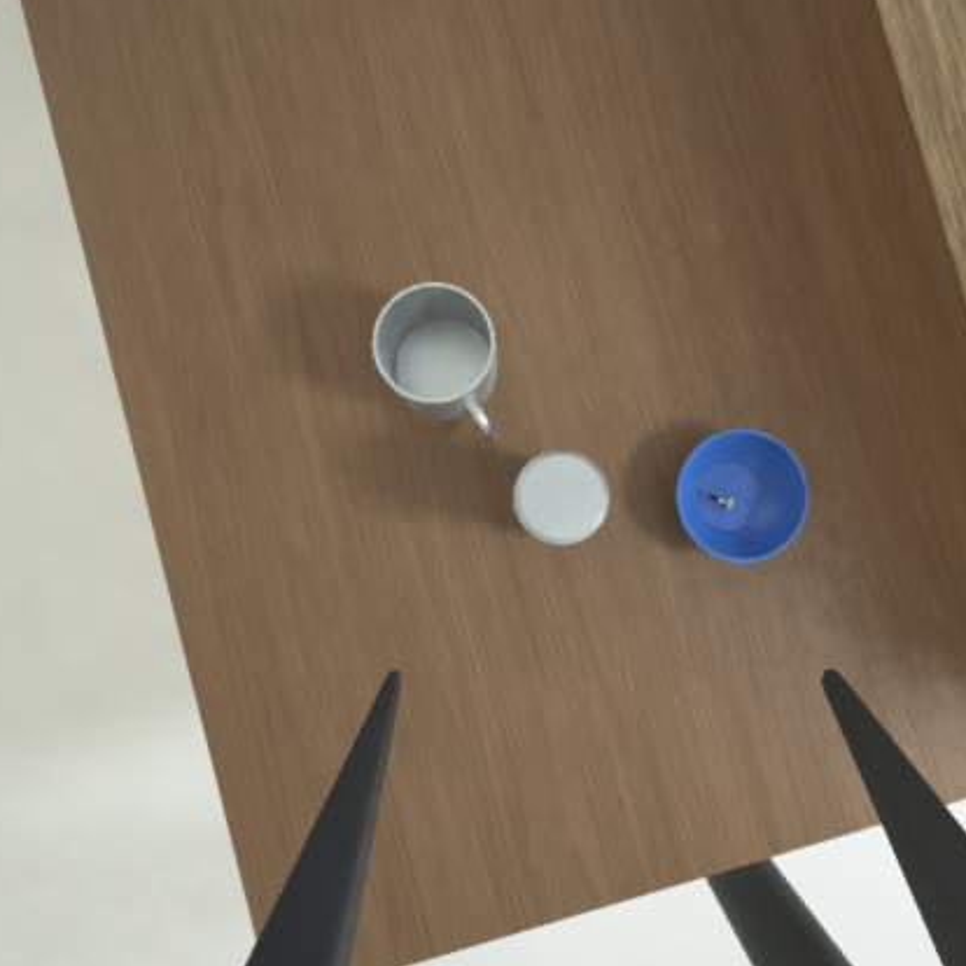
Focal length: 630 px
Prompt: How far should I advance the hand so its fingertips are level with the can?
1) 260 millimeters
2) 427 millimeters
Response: 1

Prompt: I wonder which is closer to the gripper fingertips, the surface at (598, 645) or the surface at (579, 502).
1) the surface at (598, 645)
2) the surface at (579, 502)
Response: 2

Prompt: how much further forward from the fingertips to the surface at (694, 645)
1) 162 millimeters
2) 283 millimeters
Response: 2

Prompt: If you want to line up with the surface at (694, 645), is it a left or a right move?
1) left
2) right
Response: 2

